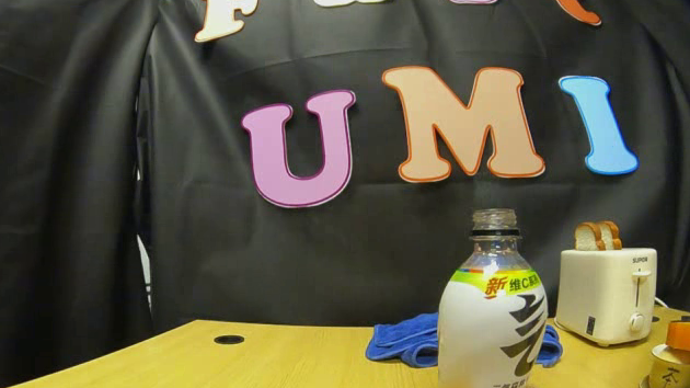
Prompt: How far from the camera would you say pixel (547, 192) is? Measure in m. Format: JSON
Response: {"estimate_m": 0.796}

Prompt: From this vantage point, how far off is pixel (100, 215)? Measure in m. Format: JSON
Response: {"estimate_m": 0.690}

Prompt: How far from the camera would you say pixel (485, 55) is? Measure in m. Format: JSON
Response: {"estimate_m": 0.864}

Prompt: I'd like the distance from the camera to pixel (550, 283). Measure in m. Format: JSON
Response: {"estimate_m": 0.755}

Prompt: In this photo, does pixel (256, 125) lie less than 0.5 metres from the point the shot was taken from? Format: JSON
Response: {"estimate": false}

